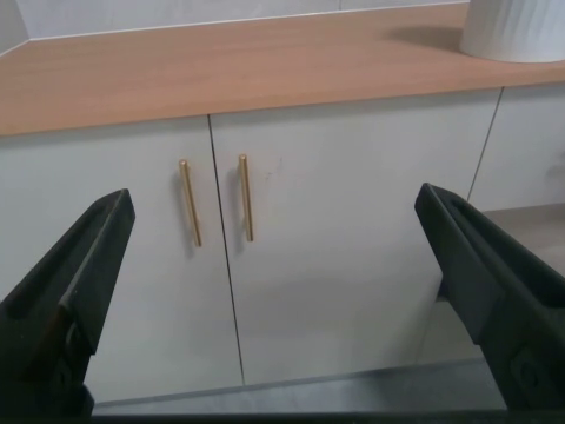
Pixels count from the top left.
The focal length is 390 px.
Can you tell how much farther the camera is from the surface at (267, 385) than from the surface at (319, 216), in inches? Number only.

14.5

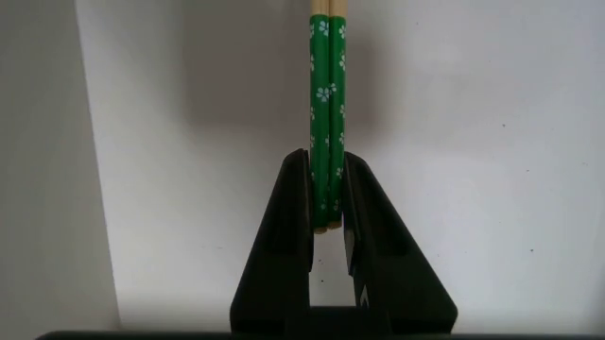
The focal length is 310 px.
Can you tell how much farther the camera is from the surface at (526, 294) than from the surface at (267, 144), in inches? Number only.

1.1

